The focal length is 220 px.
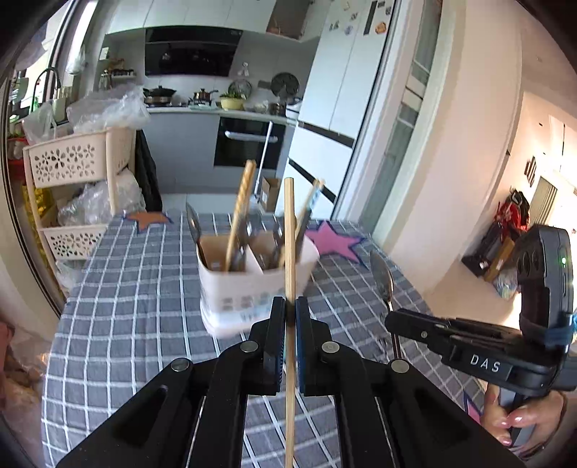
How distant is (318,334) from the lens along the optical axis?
91 millimetres

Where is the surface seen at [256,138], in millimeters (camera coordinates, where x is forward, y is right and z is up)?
(1746, -297, 934)

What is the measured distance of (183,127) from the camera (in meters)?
1.470

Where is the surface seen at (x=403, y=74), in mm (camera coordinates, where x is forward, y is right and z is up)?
(450, 334, 512)

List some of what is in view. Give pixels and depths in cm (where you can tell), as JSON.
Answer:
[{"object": "cream plastic rack", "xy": [76, 169]}, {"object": "cream utensil holder", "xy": [249, 288], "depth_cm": 26.3}, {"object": "wooden chopstick", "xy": [289, 252], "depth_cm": 13.3}]

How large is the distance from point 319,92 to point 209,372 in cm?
141.8

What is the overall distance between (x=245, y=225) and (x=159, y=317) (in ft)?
0.662

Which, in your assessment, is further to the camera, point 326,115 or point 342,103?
point 326,115

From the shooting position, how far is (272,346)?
0.081 metres

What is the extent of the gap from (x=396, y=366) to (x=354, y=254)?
0.529 meters

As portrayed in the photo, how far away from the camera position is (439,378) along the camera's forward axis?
0.292 meters

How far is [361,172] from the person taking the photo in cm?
63.1

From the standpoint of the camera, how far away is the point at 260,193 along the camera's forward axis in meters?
1.994

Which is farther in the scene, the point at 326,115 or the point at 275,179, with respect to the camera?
the point at 275,179

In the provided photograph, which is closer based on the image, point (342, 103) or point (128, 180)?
point (128, 180)

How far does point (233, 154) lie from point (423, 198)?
160.0 centimetres

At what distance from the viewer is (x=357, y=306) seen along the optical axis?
1.374ft

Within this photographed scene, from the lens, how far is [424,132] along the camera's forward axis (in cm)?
54.9
